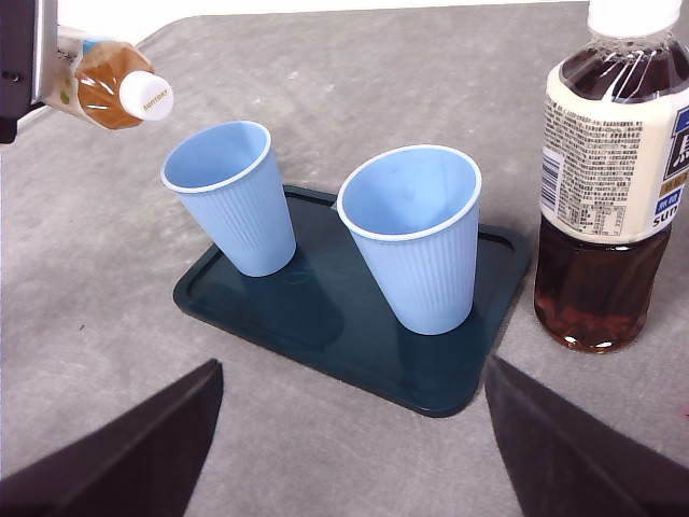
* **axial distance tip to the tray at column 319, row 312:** 222 mm
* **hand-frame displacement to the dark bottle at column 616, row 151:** Right by 105 mm, up by 41 mm, forward by 94 mm
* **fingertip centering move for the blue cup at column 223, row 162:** Left by 103 mm, up by 3 mm
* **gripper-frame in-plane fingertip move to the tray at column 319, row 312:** Left by 26 mm, down by 100 mm
